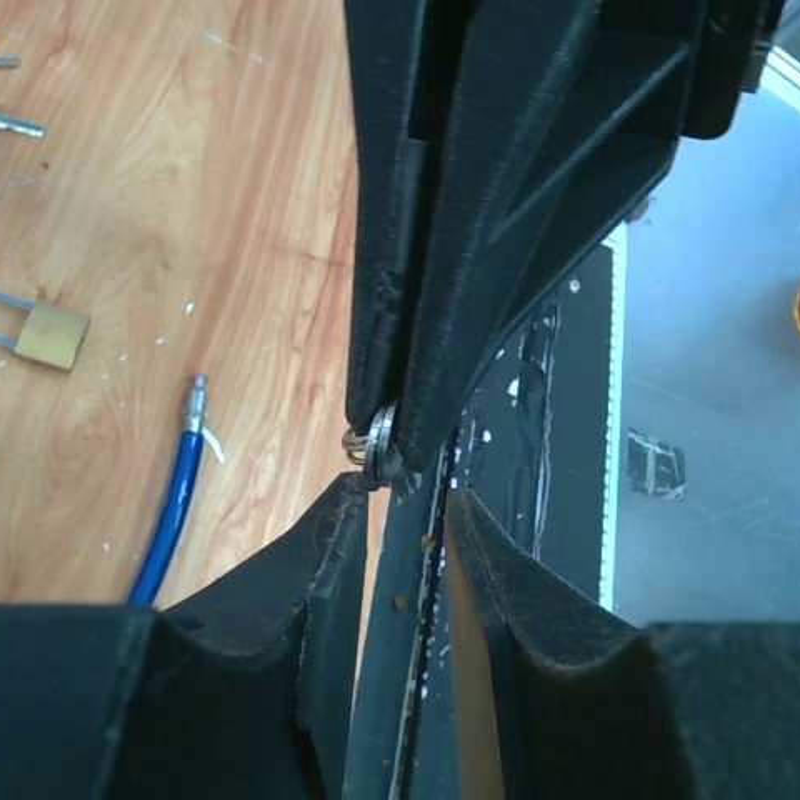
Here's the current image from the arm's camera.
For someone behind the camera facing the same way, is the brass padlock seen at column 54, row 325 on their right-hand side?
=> no
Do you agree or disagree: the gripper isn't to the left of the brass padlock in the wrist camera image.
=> agree
